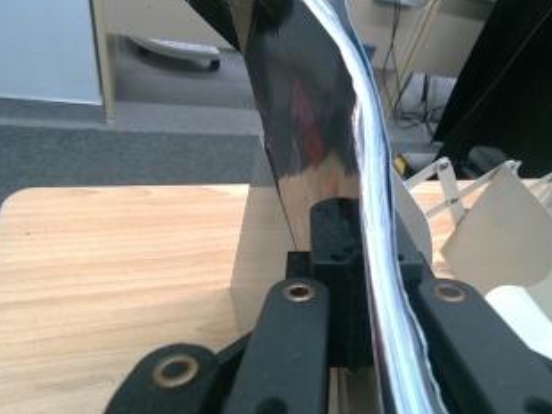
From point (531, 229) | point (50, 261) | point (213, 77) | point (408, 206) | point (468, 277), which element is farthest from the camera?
point (213, 77)

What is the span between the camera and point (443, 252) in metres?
0.43

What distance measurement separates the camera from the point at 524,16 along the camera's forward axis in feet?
4.06

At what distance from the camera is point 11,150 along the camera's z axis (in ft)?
4.37

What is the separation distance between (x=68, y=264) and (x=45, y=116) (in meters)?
1.33

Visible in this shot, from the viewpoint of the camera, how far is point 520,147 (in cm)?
150.9

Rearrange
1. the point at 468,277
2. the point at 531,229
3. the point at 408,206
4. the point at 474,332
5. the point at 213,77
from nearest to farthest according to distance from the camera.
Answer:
the point at 474,332, the point at 408,206, the point at 531,229, the point at 468,277, the point at 213,77

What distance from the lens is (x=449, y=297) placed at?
6.9 cm

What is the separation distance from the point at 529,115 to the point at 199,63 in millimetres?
1546

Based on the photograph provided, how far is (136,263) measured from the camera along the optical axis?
1.220 feet

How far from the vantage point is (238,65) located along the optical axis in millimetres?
2106

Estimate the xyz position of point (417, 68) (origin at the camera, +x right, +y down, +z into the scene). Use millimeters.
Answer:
(634, -622, 1689)

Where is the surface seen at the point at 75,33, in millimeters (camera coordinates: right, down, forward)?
(-633, -555, 1290)

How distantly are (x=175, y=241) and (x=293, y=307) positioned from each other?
13.60 inches

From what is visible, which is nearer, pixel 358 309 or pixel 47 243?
pixel 358 309

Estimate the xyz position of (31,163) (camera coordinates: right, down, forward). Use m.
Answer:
(-0.779, -0.140, 1.307)

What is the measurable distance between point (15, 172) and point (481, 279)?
4.474 feet

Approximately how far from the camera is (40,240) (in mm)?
370

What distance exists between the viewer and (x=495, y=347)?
0.183 ft

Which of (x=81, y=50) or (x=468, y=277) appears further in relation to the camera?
(x=81, y=50)

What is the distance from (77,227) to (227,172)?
108.3cm

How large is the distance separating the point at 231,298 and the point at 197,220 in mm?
103

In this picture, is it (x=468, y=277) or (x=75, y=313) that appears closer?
(x=75, y=313)
